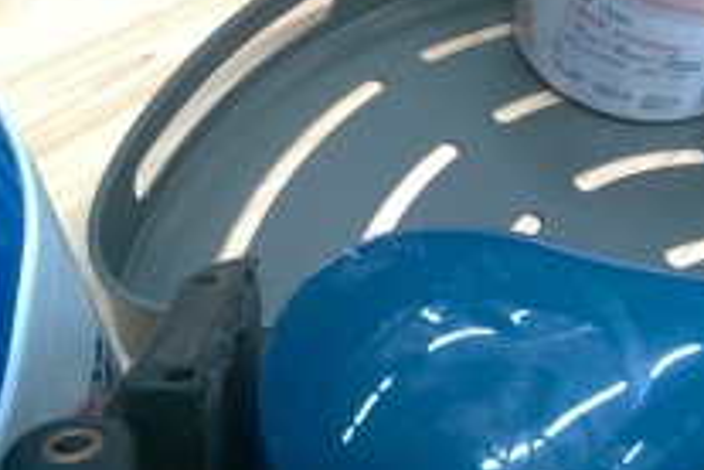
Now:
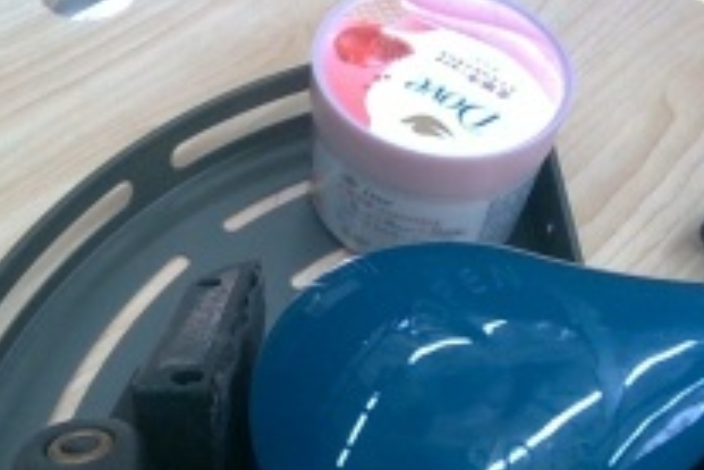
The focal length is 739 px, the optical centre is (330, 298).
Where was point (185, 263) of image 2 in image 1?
[378, 88]
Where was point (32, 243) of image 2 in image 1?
[242, 24]
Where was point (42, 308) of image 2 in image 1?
[233, 109]
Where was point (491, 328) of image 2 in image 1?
moved
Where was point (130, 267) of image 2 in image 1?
[323, 82]
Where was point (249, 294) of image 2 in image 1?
on the gripper
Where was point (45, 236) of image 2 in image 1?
[254, 22]
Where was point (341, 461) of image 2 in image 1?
moved
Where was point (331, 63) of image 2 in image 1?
out of view
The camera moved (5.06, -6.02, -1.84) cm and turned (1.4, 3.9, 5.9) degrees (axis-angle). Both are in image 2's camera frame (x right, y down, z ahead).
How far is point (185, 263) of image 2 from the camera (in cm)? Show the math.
Same point in image 1: (378, 88)
Lens distortion: small
Corrected for the turn = (378, 88) rotated by (-1.4, -3.9, -5.9) degrees = (307, 106)
Shift in y = 106 - 263 = -157 px
Pixels from centre = 106 - 298 = -192 px
Depth = (focal length · move down - pixels from centre · move ahead) / shift = (739 · (-6.02) - (-192) · (-1.84)) / (-157) = (-4448.78 - 353.28) / (-157) = -4802.06 / (-157) = 30.6 cm
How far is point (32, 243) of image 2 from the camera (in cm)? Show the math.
Same point in image 1: (242, 24)
Lens distortion: small
Corrected for the turn = (242, 24) rotated by (-1.4, -3.9, -5.9) degrees = (165, 54)
Shift in y = 54 - 243 = -189 px
Pixels from centre = 54 - 298 = -244 px
Depth = (focal length · move down - pixels from centre · move ahead) / shift = (739 · (-6.02) - (-244) · (-1.84)) / (-189) = (-4448.78 - 448.96) / (-189) = -4897.74 / (-189) = 25.9 cm
